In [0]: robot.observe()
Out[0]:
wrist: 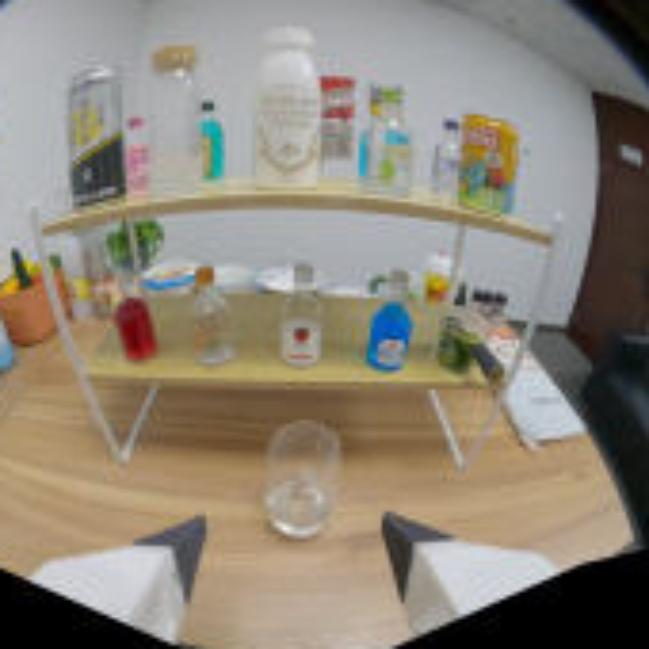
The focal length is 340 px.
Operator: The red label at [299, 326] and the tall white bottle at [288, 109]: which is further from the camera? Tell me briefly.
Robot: The red label, I'd say.
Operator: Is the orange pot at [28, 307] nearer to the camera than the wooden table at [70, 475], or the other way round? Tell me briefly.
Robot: Closer: the wooden table
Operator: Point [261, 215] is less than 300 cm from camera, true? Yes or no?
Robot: Yes.
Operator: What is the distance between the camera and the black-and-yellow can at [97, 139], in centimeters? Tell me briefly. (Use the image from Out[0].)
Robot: Depth: 19.8 cm.
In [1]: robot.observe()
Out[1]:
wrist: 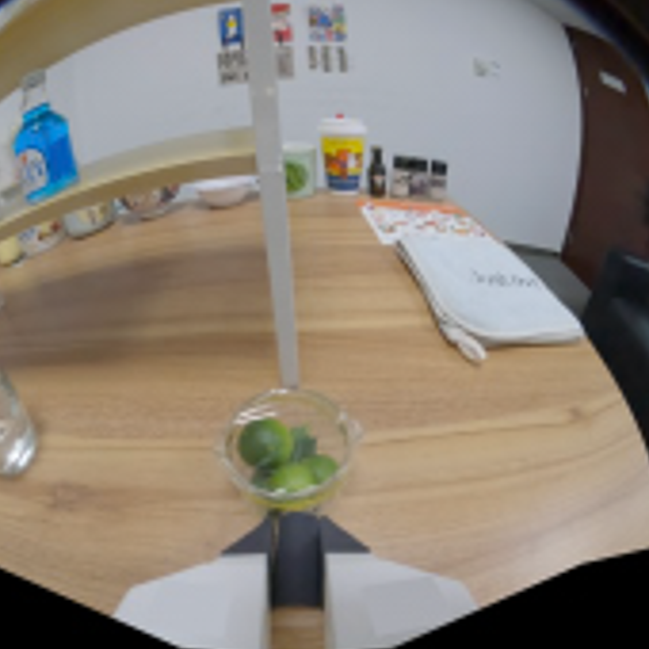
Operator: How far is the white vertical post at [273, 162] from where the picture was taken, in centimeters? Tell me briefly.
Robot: About 13.5 cm from the camera.
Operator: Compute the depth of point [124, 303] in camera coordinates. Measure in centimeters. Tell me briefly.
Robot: Approximately 32.0 cm.
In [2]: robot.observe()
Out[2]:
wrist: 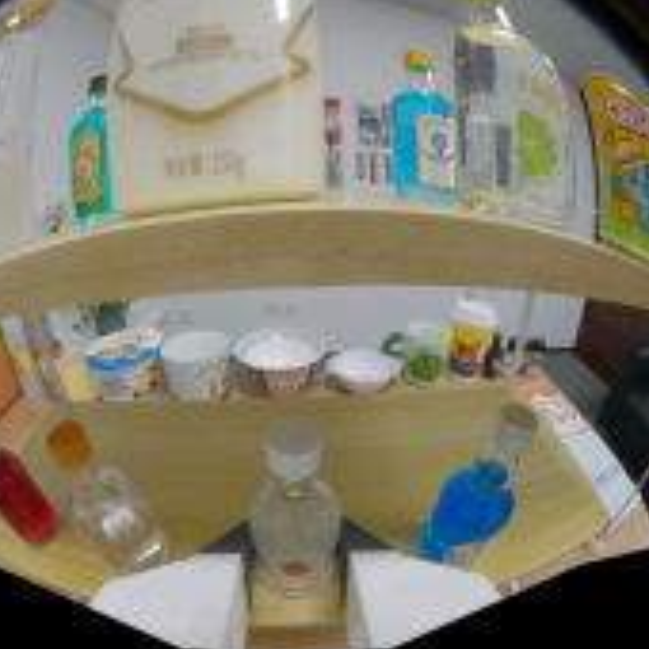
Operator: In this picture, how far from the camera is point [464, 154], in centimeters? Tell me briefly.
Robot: Its depth is about 7.8 cm.
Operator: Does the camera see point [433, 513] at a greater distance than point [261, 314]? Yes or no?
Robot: No.
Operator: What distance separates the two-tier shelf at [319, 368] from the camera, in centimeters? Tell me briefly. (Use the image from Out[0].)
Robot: 33.0 cm, roughly.
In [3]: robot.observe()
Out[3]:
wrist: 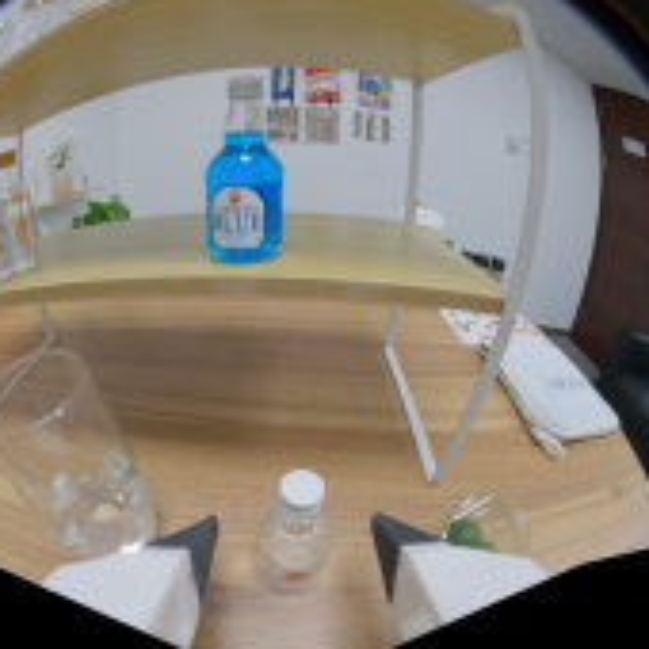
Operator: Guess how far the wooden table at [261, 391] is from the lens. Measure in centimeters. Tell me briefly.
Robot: I'd say 32.0 cm.
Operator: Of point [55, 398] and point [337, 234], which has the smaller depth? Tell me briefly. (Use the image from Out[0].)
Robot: Looks like point [55, 398].
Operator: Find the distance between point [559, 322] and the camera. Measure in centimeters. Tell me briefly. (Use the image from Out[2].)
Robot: Depth: 228.0 cm.
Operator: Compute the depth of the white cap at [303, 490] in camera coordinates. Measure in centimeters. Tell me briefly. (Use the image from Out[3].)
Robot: Maybe 11.7 cm.
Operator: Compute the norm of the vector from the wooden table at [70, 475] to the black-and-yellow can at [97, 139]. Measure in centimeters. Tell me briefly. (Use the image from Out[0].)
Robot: It comes to 42.3 cm.
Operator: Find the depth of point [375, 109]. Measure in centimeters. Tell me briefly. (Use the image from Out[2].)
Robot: 158.5 cm, roughly.
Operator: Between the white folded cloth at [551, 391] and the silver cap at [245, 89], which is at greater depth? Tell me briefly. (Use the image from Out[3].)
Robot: That's the white folded cloth.
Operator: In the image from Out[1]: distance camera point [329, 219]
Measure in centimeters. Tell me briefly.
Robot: Approximately 49.2 cm.
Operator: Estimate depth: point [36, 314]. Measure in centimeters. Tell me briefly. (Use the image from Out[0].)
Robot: Roughly 56.2 cm from the viewpoint.
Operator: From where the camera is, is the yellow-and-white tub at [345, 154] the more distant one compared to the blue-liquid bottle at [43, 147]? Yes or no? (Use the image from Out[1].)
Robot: Yes.
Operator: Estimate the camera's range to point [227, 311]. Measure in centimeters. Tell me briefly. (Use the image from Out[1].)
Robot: Roughly 30.5 cm from the viewpoint.
